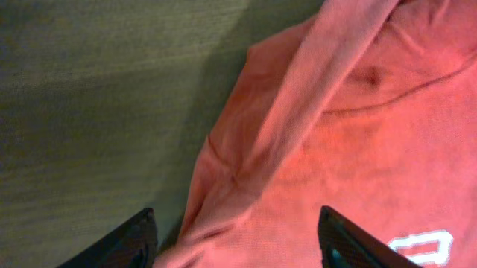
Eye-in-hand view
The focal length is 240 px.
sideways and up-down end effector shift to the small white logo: Right: 4.9 inches, then down: 2.0 inches.
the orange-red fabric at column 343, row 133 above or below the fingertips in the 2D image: Above.
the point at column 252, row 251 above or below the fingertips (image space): Below.
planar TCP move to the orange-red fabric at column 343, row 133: Right: 2.6 inches, then up: 0.2 inches.
